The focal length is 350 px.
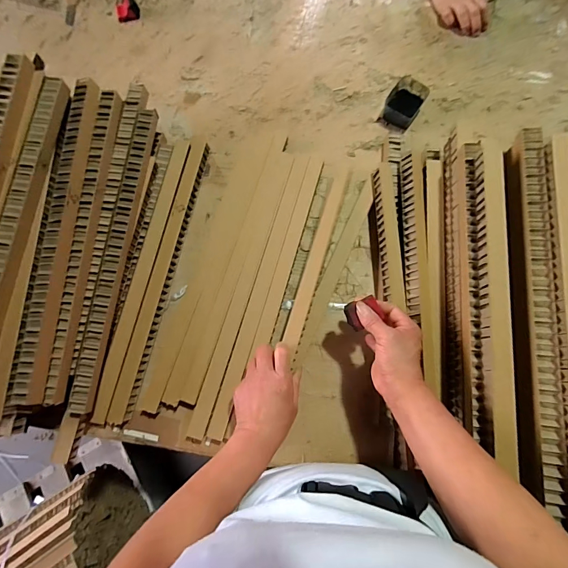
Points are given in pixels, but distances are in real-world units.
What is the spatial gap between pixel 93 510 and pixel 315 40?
112.9 cm

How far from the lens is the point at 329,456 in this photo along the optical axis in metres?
0.53

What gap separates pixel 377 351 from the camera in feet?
1.45

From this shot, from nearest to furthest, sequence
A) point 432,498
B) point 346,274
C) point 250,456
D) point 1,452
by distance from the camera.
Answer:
point 432,498 → point 250,456 → point 346,274 → point 1,452

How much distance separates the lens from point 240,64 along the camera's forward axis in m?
0.71

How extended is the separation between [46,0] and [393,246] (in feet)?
3.05

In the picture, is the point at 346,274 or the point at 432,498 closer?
the point at 432,498

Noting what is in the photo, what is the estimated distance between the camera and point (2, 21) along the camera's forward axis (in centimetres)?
76.9

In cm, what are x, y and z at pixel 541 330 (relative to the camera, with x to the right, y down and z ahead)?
(31.2, 5.7, 43.3)

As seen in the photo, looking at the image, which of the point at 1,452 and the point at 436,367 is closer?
the point at 436,367

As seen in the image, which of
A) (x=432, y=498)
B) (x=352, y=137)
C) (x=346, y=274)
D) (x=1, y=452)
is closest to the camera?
(x=432, y=498)

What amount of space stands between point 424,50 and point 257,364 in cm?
69.5

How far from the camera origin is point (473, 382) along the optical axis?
44.4 cm

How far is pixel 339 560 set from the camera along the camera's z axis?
0.705 feet

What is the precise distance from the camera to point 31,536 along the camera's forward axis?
75.2 cm

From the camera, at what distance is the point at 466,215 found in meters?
0.49

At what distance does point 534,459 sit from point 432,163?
43.3 cm

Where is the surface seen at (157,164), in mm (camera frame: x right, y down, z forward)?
(-226, -213, 626)

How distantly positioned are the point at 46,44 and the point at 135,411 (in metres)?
0.78

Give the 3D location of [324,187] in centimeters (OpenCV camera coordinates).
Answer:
(7.1, -17.2, 62.9)

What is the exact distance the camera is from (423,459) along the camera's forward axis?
378mm

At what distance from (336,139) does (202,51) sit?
13.63 inches

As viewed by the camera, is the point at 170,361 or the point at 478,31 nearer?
the point at 170,361
